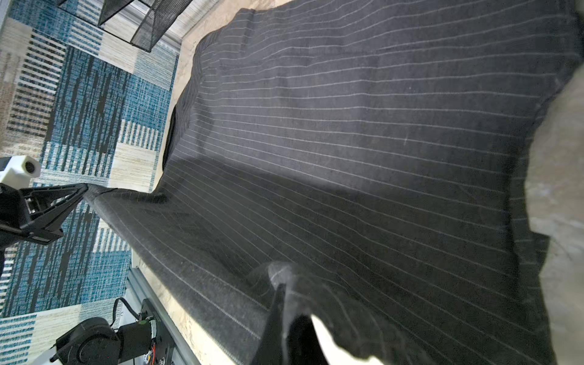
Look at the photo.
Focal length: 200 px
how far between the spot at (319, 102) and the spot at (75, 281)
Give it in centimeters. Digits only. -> 83.4
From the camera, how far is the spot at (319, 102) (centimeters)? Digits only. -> 24.0
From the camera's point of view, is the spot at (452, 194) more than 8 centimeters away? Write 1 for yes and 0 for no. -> 1
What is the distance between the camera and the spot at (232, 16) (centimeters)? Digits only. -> 45.7
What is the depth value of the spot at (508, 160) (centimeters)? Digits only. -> 13.5
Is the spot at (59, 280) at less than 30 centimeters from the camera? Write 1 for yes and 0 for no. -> 0
